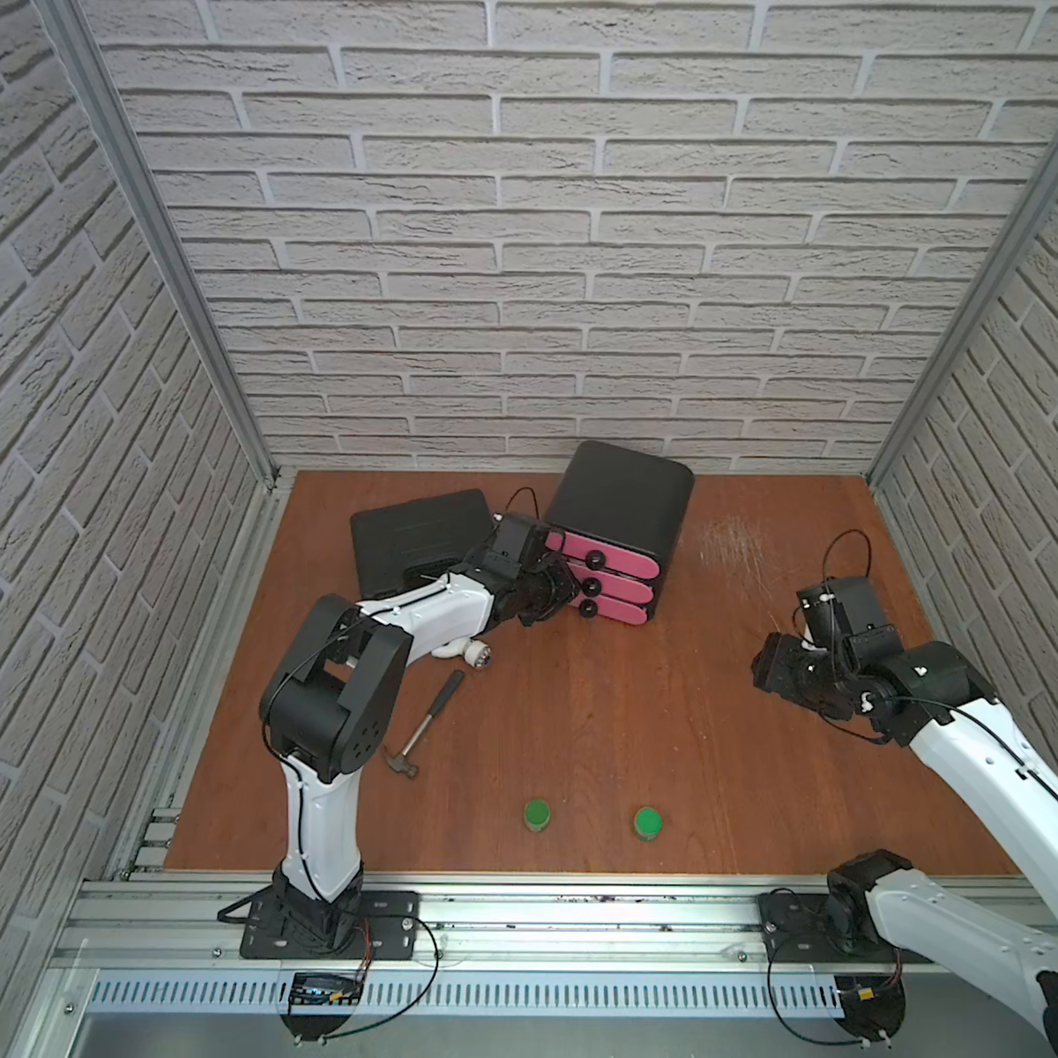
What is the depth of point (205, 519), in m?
1.057
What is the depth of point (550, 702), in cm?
93.9
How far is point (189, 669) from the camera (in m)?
1.015
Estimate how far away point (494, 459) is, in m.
1.246
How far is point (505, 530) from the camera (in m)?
0.782
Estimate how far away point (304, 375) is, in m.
1.101
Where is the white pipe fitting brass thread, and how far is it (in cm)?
(478, 652), 94.8 cm
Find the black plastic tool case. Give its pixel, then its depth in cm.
(405, 533), 107.0 cm
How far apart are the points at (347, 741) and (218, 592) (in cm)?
72.0
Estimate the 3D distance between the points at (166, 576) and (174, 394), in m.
0.273
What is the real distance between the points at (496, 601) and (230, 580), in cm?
64.9
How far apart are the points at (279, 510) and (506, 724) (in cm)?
61.2
